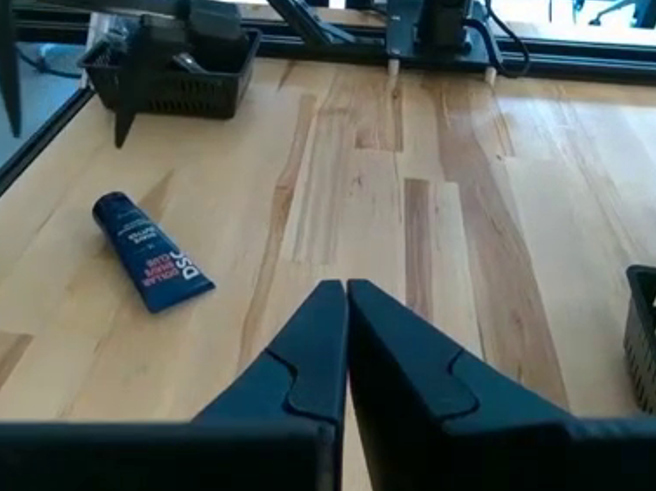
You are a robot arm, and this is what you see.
| gripper opening for the dark navy tube (cm) | 3.4 |
| the dark navy tube z distance from camera (cm) | 35.8 |
